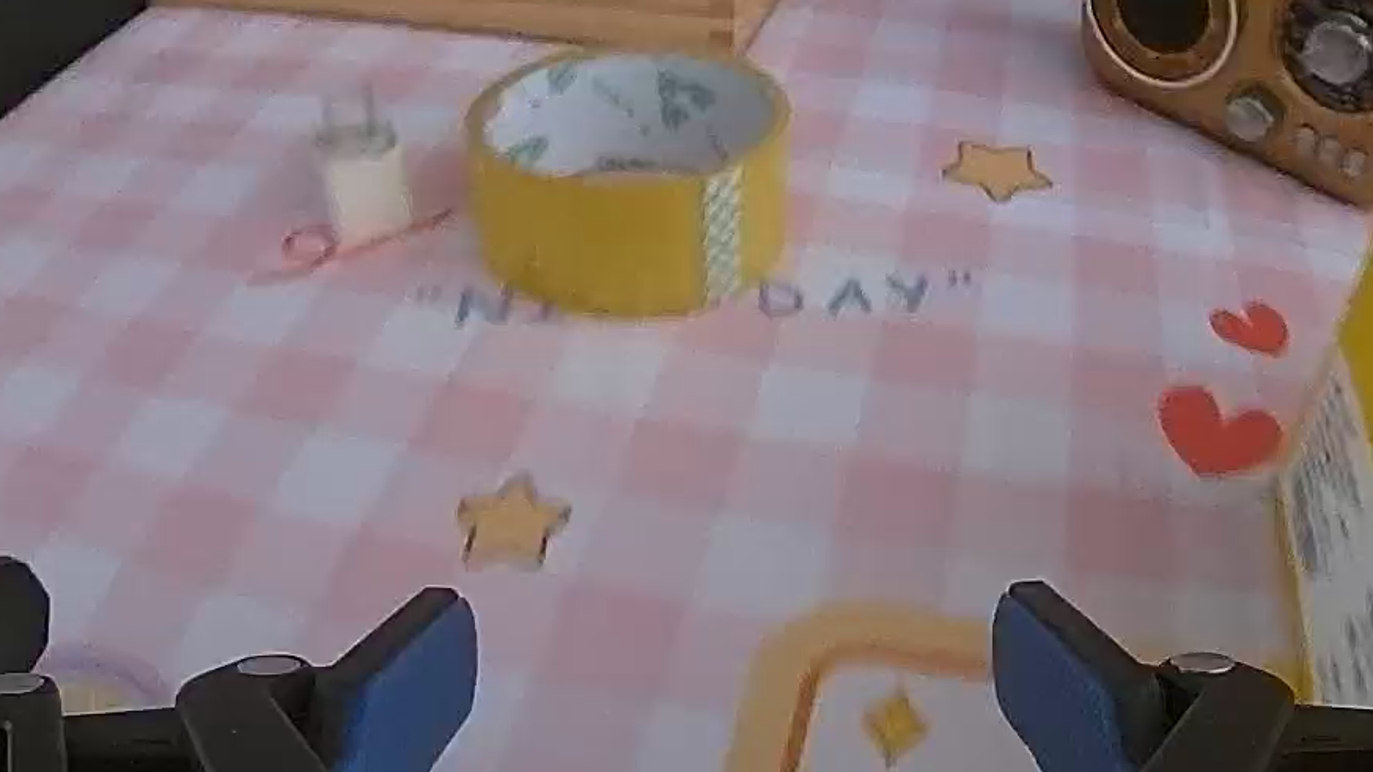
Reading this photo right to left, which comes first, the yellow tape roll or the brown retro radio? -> the brown retro radio
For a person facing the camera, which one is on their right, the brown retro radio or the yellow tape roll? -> the yellow tape roll
